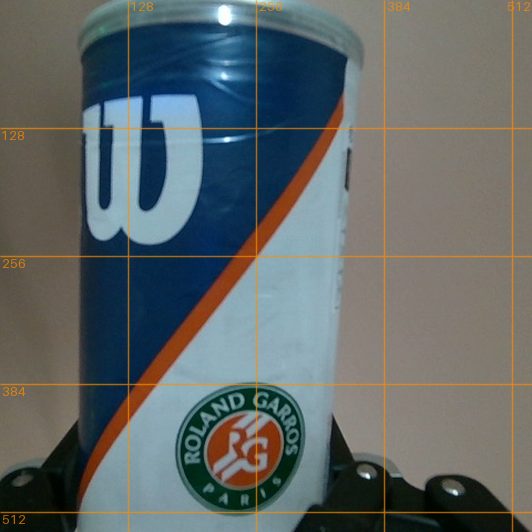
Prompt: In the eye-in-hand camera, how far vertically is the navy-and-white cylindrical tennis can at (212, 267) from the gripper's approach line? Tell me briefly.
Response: Estimate: 0.068 m up.

